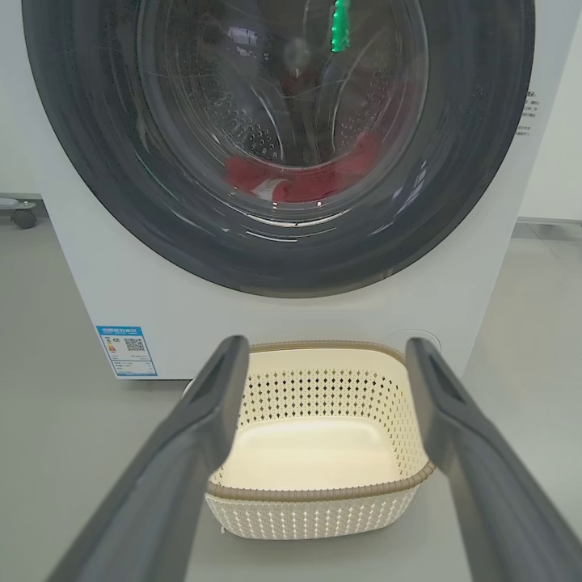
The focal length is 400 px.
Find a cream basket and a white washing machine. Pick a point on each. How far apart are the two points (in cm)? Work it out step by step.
Cream basket: at (324, 470), depth ≈ 56.0 cm
White washing machine: at (281, 144), depth ≈ 48.3 cm
Offset across the image ≈ 43.1 cm
Depth offset = 56.0 - 48.3 = 7.7 cm
Total distance = √(offset across the image² + depth offset²) = √(43.1² + 7.7²) = 43.8 cm
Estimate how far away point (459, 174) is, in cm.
42.1
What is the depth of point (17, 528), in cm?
47.1
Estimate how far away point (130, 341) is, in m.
0.588
